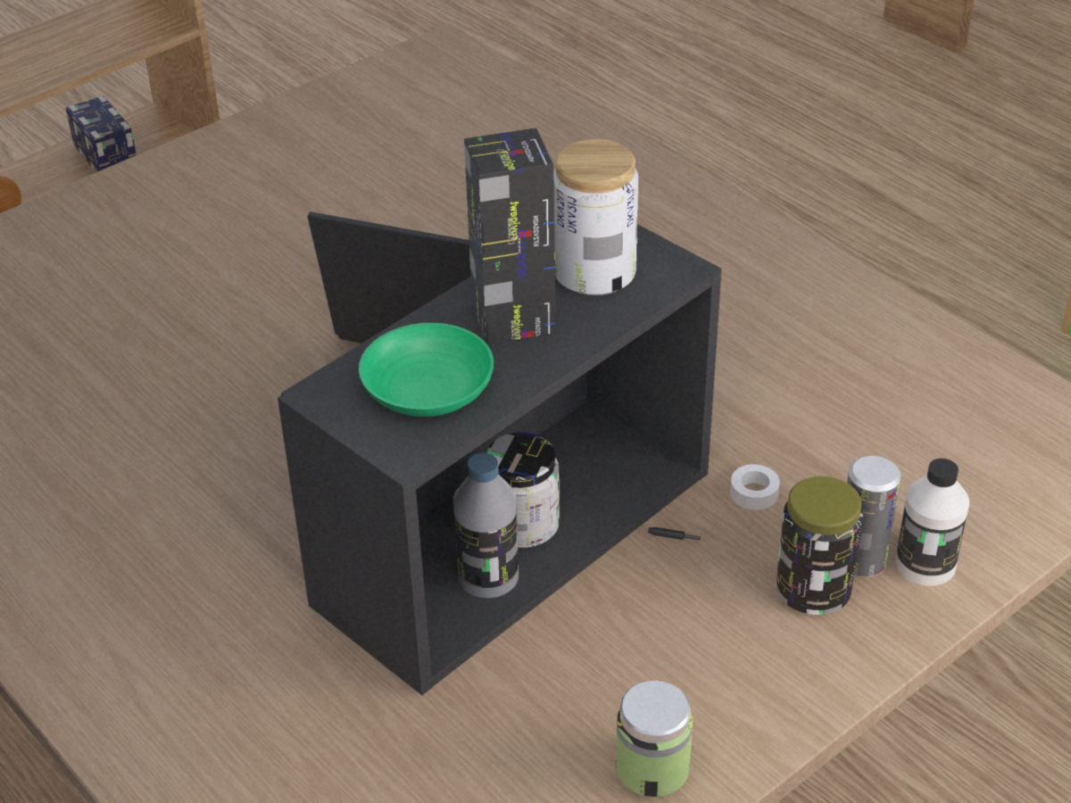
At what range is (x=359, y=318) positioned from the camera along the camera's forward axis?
212.0cm

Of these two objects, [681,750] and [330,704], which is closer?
[681,750]

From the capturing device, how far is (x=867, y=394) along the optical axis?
6.794 ft

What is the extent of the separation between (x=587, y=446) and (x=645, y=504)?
11.4 centimetres

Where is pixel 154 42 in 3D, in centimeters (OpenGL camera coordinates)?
(-60.3, 56.9, -275.4)

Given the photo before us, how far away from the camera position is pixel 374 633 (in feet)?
5.72

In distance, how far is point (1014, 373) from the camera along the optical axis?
6.877ft

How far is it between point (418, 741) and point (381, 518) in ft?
0.79

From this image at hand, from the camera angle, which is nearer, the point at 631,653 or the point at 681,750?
the point at 681,750

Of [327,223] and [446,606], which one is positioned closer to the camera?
[446,606]

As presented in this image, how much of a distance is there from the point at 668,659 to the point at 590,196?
0.48m

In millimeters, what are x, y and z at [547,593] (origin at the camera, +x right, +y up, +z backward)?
(13, -202, -1829)

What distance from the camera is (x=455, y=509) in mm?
1757

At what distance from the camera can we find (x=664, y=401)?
193.9cm

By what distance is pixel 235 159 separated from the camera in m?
2.48

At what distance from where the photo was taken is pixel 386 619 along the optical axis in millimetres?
1707

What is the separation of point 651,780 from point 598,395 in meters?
0.55
